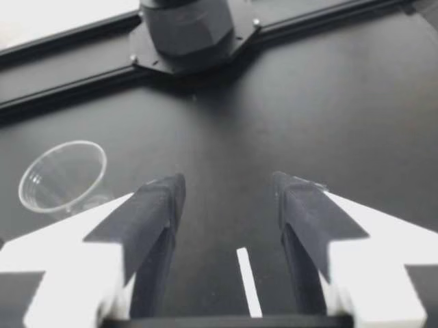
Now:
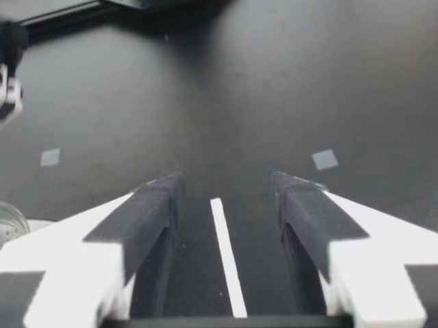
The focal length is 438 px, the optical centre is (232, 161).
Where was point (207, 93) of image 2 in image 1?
[232, 149]
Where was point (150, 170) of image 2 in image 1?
[181, 221]
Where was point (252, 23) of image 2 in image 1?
[273, 83]
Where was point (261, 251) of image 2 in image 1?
[285, 298]
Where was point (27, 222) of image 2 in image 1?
hidden
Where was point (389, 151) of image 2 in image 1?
[403, 202]
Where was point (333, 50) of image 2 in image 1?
[348, 108]
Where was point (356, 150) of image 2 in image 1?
[371, 201]
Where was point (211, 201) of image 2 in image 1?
[238, 250]
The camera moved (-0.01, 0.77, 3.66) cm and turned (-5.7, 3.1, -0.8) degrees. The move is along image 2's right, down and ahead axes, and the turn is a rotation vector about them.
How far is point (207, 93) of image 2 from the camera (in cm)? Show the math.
Same point in image 1: (232, 149)
Lens distortion: small
With the camera's turn undone = (232, 149) rotated by (5.7, -3.1, 0.8) degrees = (209, 105)
Disparity in y = 105 - 93 = 12 px
Pixels from centre = 105 - 161 = -56 px
Depth = (focal length * move down - pixels from centre * move ahead) / disparity = (438 * 0.77 - (-56) * 3.66) / 12 = (337.26 - (-204.96)) / 12 = 542.22 / 12 = 45.2 cm
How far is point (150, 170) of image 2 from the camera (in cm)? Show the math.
Same point in image 1: (181, 221)
Lens distortion: small
With the camera's turn undone = (181, 221) rotated by (5.7, -3.1, 0.8) degrees = (157, 176)
Disparity in x = 157 - 150 = 7 px, too small to triangulate
Estimated depth: about 41.3 cm
